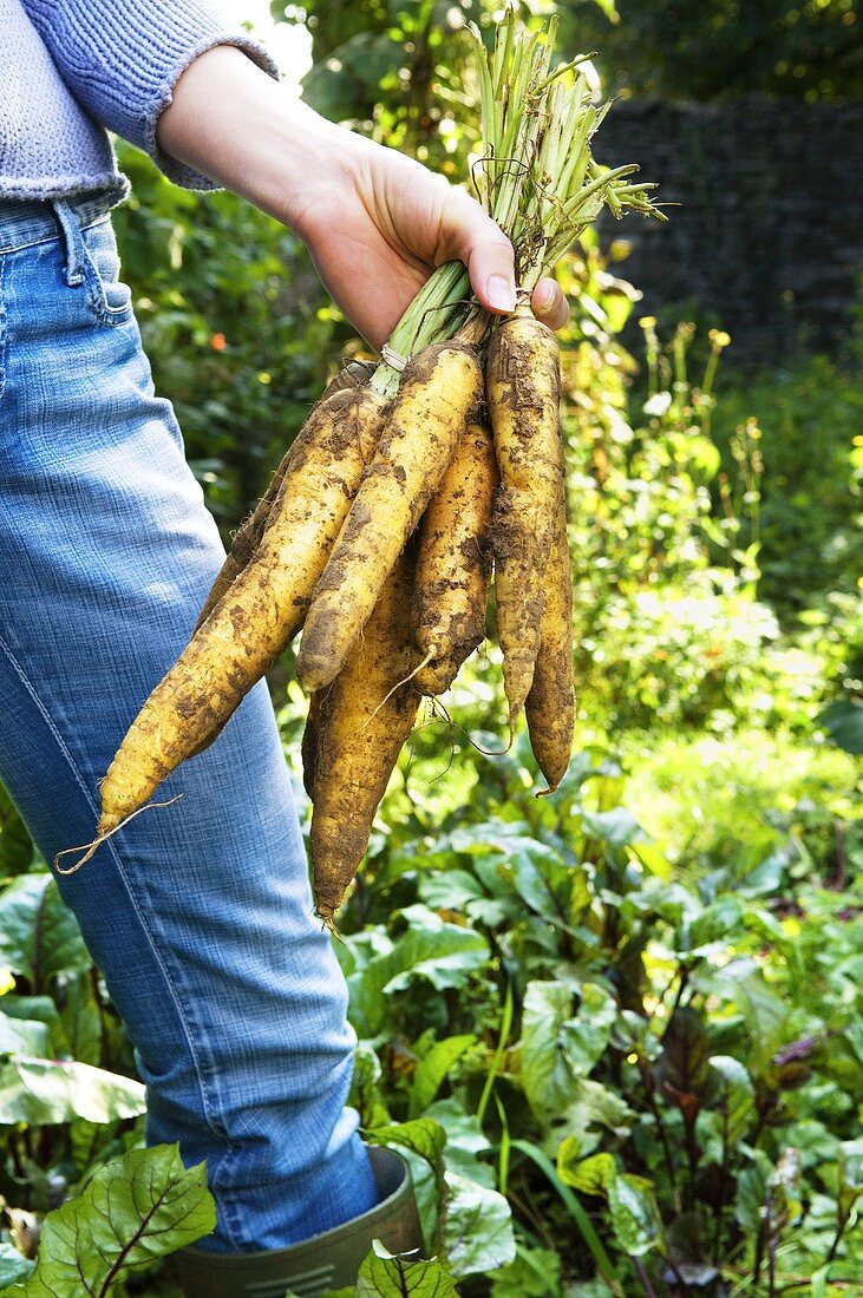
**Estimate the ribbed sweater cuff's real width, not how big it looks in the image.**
9.0 centimeters, roughly.

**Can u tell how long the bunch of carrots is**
Probably 47.9 centimeters.

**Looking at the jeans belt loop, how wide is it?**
Probably around 1.1 centimeters.

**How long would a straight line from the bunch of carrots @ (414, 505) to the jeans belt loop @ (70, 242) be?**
Roughly 23.3 centimeters in a straight line.

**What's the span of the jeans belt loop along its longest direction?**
4.6 centimeters end to end.

